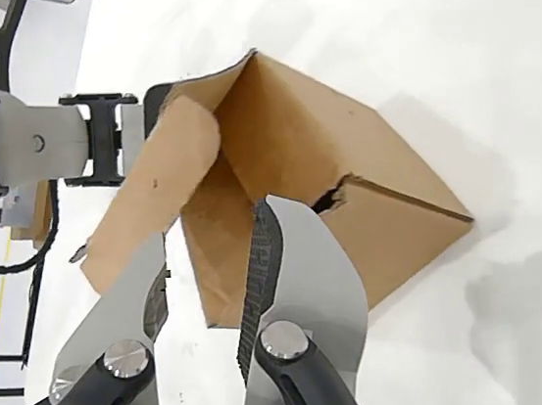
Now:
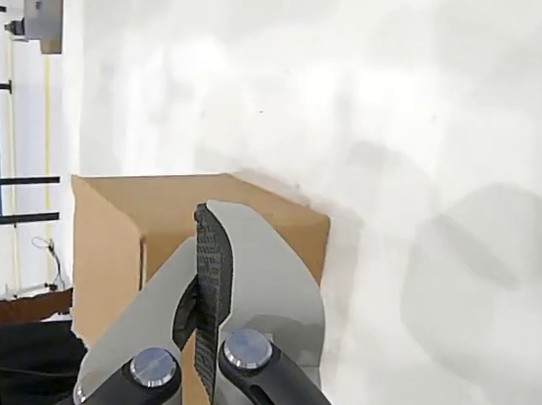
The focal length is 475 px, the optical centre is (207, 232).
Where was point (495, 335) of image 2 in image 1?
[367, 351]
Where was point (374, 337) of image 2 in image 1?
hidden
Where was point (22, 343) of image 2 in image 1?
out of view
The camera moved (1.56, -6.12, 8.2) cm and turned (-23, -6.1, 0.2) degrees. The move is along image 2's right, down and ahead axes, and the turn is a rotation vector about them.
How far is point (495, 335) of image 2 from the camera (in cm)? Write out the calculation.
Same point in image 1: (367, 351)
Lens distortion: too large to triangulate
Estimated depth: about 12.9 cm
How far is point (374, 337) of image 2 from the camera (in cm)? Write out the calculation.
Same point in image 1: hidden, so can't triangulate
Estimated depth: about 16.9 cm
